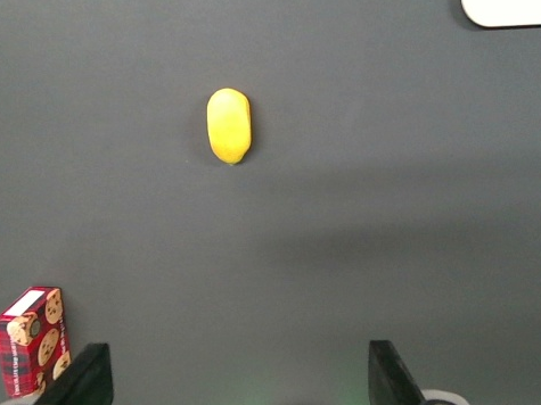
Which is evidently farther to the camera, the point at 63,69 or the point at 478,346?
the point at 478,346

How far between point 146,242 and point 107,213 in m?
0.061

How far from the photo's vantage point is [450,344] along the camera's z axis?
0.613 metres

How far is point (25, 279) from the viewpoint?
1.902ft

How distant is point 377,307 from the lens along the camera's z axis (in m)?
0.598

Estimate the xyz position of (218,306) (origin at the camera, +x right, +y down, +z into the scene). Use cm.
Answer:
(-7.1, 14.1, 59.8)

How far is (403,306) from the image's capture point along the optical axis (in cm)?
59.7

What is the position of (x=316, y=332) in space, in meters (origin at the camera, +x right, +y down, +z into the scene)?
(0.063, 0.180, 0.610)

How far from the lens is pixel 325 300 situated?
59.5cm

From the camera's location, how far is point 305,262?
0.577 m

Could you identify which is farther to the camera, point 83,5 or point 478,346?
point 478,346

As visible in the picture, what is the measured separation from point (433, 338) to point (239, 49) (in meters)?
0.460

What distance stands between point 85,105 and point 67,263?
210mm

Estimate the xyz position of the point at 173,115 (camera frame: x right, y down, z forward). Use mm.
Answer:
(-113, -101, 514)

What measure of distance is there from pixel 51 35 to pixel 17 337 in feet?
1.133

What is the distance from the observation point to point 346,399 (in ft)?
2.114

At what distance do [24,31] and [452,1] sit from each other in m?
0.470

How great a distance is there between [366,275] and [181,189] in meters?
0.264

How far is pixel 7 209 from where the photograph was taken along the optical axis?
1.799 ft

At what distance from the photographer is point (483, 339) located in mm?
611
